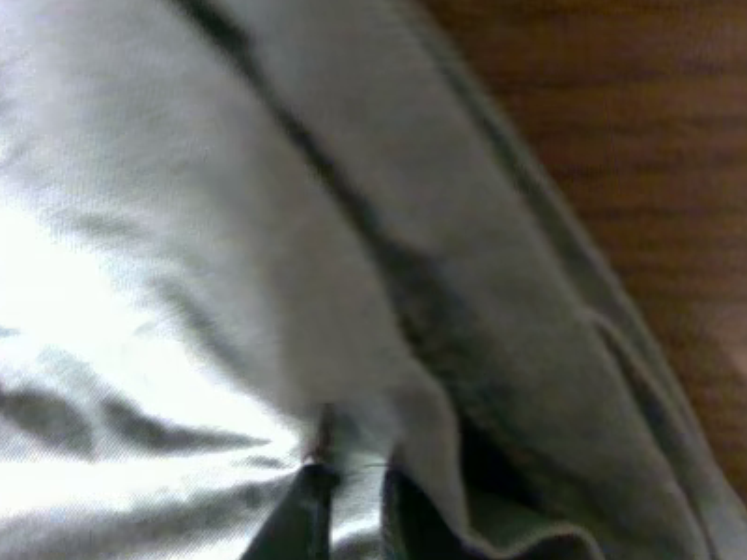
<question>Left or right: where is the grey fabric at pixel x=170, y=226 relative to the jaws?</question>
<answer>Looks like left.</answer>
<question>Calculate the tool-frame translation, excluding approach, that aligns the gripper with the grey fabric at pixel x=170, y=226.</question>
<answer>Move 2.5 centimeters left and 4.5 centimeters up.</answer>
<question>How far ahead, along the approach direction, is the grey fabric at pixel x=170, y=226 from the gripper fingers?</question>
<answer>Approx. 0.5 centimeters.</answer>
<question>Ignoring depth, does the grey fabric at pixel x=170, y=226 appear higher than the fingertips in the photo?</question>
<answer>Yes.</answer>
